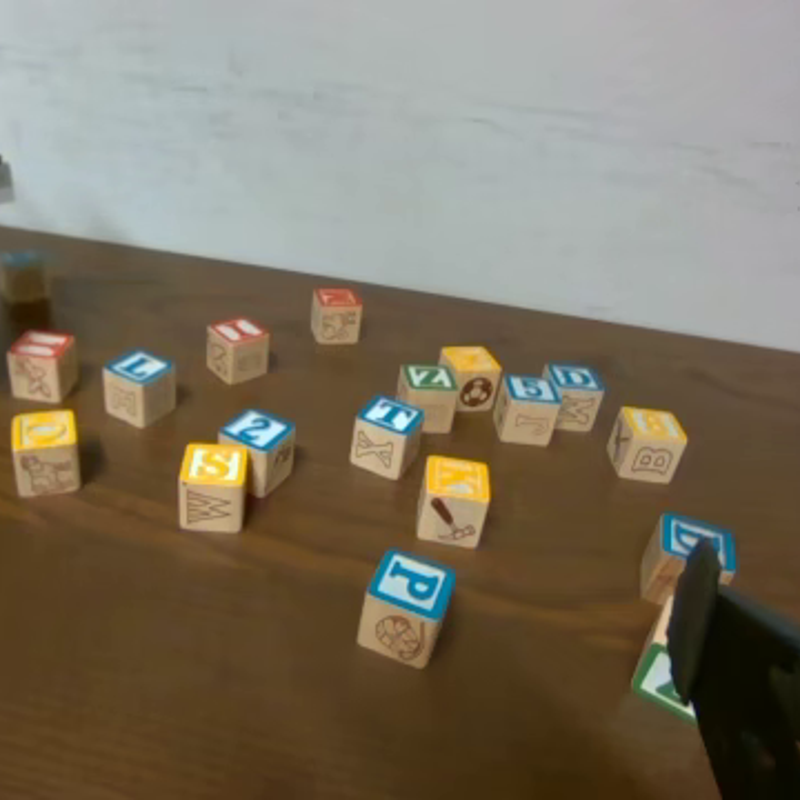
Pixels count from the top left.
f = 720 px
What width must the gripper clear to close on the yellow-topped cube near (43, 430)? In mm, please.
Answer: 29 mm
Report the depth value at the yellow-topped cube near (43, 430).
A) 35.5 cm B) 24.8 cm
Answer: A
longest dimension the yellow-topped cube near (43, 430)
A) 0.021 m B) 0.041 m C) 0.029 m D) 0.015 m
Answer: B
